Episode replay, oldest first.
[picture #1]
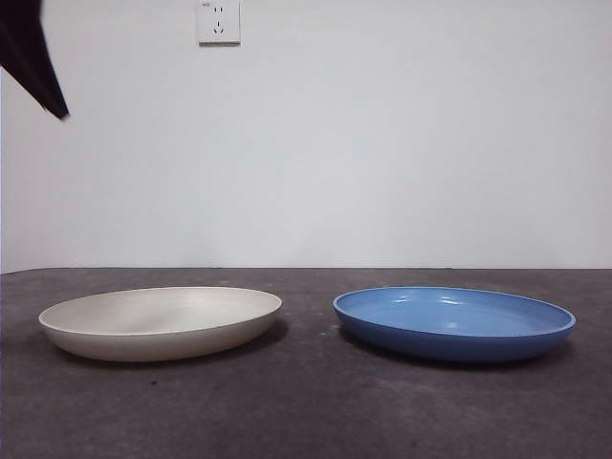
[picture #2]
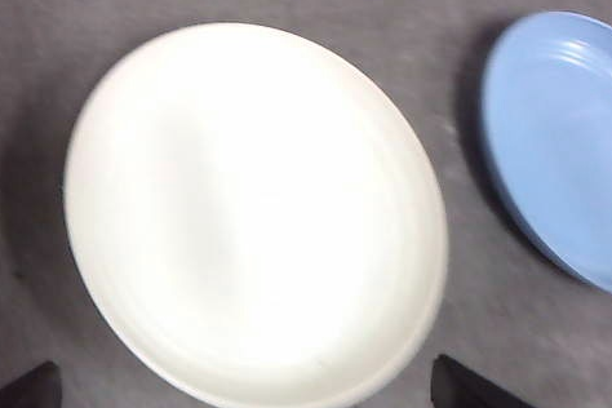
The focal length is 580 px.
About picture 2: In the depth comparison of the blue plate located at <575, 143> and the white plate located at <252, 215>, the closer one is the white plate.
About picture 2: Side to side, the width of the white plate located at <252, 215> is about 207 mm.
